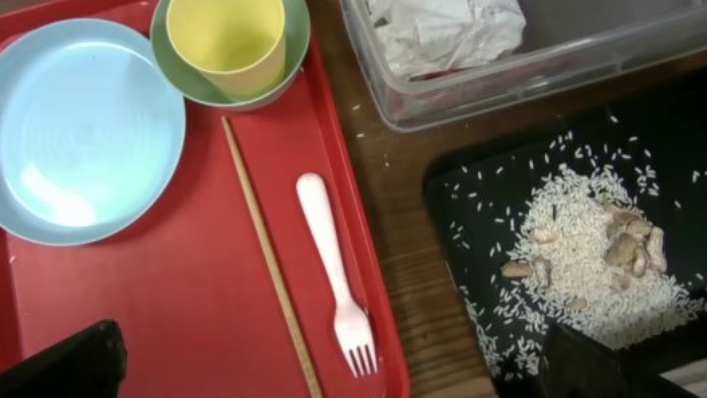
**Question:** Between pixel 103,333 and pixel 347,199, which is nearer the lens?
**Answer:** pixel 103,333

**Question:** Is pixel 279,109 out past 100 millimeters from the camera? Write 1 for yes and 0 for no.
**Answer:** 1

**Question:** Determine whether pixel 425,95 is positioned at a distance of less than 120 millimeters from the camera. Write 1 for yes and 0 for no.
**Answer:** 0

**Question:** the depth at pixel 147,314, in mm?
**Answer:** 332

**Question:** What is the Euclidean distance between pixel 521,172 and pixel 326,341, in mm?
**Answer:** 201

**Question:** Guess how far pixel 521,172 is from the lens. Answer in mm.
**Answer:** 349

